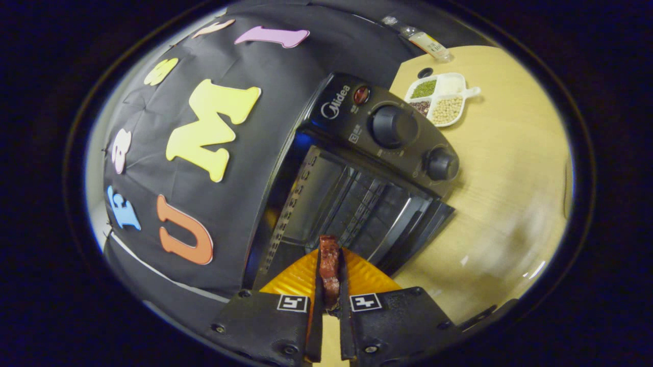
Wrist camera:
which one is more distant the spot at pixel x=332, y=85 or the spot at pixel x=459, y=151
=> The spot at pixel x=459, y=151.
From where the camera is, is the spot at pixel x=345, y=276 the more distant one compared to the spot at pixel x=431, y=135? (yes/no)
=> No.
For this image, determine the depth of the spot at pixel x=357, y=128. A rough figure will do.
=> 10cm.
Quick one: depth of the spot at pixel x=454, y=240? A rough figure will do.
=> 14cm.
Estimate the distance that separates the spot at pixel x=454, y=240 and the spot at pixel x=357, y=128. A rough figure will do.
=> 18cm.
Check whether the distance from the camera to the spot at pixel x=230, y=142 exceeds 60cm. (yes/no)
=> No.
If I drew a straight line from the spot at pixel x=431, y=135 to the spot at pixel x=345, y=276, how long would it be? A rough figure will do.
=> 14cm.
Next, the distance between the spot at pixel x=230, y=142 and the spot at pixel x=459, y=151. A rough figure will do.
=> 57cm.
